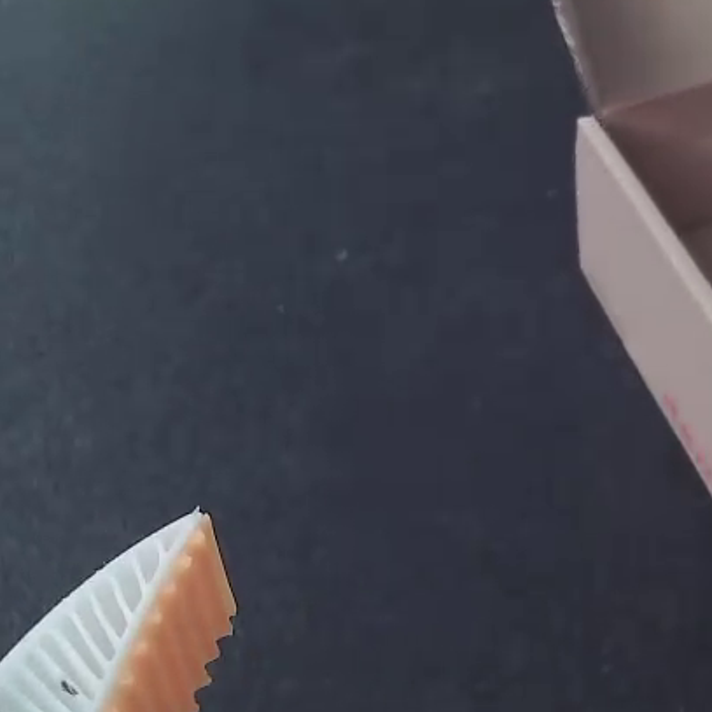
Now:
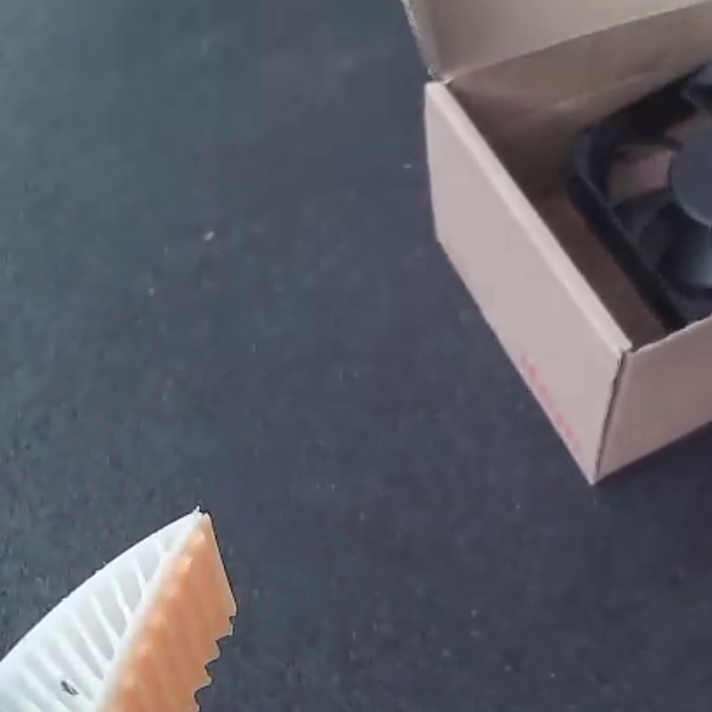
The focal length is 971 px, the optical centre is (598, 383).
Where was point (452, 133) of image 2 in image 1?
[604, 170]
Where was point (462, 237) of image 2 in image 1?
[609, 271]
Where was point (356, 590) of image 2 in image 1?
[487, 620]
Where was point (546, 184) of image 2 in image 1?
[691, 218]
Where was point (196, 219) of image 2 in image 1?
[330, 234]
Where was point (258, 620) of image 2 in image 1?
[385, 645]
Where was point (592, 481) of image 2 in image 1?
out of view
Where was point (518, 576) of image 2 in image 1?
[651, 612]
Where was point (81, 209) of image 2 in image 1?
[206, 216]
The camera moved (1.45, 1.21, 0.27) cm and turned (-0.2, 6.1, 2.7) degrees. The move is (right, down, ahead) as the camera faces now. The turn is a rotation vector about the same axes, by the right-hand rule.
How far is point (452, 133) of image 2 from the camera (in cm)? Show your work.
Match in image 1: (604, 170)
Lens distortion: too large to triangulate
Depth: about 31.3 cm
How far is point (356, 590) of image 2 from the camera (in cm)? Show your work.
Match in image 1: (487, 620)
Lens distortion: too large to triangulate
Depth: about 31.9 cm
